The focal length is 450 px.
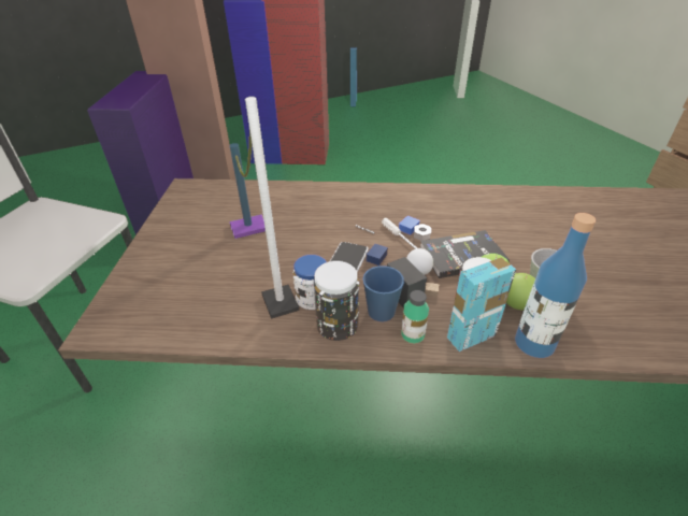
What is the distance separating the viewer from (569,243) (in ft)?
2.390

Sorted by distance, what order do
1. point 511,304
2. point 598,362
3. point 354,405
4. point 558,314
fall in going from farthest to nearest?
point 354,405
point 511,304
point 598,362
point 558,314

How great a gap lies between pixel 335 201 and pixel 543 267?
0.661m

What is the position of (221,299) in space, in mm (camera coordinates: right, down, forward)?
(-271, 92, 1000)

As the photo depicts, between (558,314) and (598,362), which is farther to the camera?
(598,362)

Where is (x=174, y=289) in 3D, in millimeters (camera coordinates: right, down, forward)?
(-385, 72, 1026)

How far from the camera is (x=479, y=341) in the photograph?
0.895 meters

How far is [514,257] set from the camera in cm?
109.9

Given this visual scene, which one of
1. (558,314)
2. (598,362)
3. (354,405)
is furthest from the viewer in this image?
(354,405)

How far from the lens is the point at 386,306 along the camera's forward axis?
0.906 m

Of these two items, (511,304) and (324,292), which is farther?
(511,304)

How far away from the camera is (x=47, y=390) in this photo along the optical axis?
1.550 m

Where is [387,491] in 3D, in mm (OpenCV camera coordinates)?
(124, 665, 1282)

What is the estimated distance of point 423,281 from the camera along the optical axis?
93.5 cm

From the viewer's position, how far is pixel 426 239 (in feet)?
3.788

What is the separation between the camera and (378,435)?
1.411 metres

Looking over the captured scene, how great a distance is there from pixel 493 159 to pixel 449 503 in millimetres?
2093

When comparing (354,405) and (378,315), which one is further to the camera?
(354,405)

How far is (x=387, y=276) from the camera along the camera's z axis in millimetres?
945

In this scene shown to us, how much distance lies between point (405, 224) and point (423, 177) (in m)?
1.523

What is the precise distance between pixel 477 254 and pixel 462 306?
29.5cm

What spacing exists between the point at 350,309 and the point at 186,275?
1.442 ft

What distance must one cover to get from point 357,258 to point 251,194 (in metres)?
0.437
